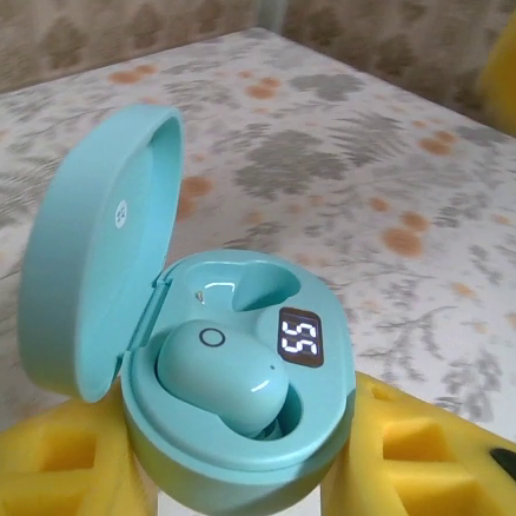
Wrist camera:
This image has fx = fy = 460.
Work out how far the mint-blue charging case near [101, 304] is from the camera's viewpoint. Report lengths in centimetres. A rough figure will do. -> About 7cm
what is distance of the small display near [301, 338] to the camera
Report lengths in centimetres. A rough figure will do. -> About 8cm
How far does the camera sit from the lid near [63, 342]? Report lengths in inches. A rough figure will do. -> About 2in
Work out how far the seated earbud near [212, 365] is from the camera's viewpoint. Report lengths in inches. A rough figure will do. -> About 3in
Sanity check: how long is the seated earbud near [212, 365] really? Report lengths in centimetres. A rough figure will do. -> About 2cm
